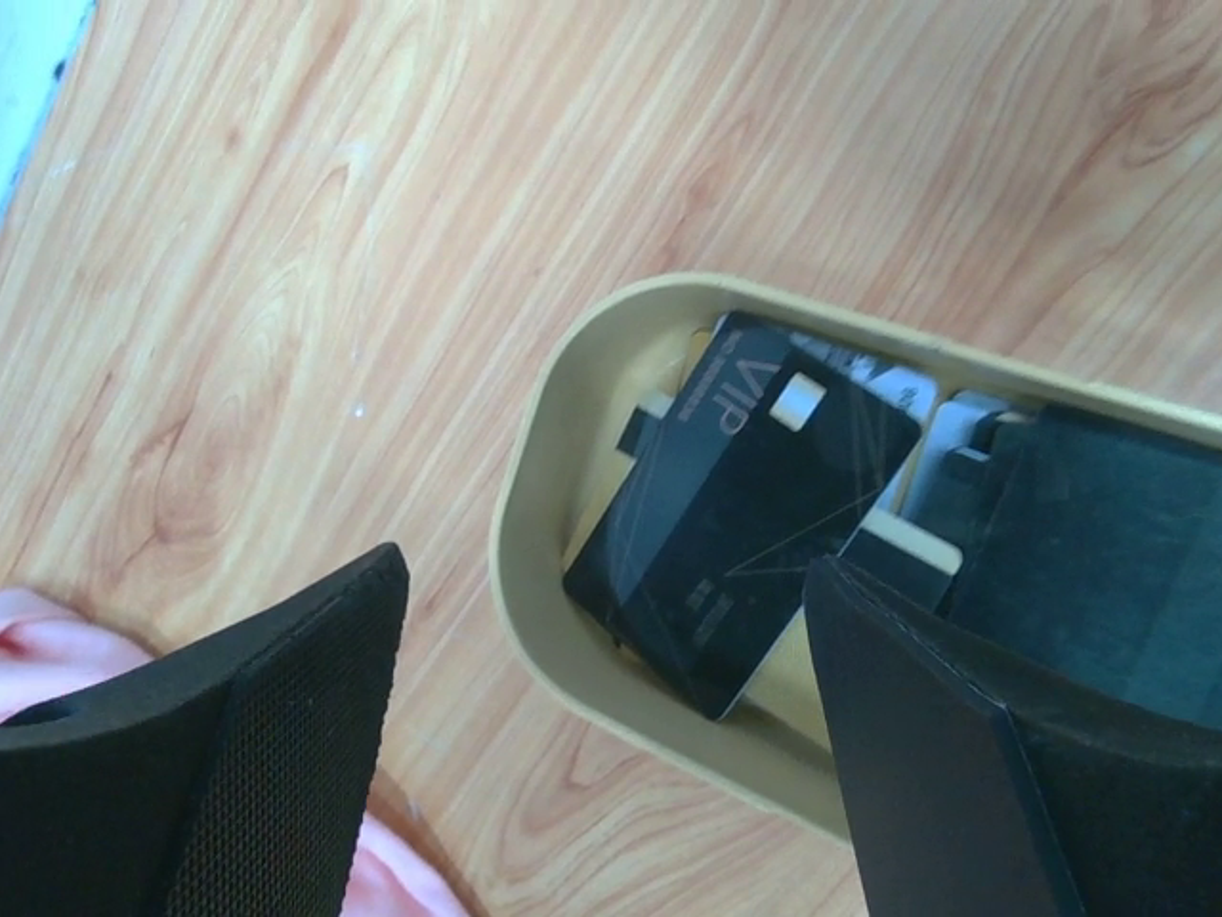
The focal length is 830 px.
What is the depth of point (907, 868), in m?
0.101
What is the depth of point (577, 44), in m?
0.236
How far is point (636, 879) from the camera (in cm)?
22.6
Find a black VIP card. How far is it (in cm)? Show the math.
Position in the image: (772, 453)
Edge pixels: (634, 650), (829, 368)
Size in the image = √((829 − 634)² + (650 − 368)²) = 343 px
Physical size ≈ 8.3 cm
Distance from the camera = focal length × physical size / size in the image = 830 × 8.3 / 343 = 20.1 cm
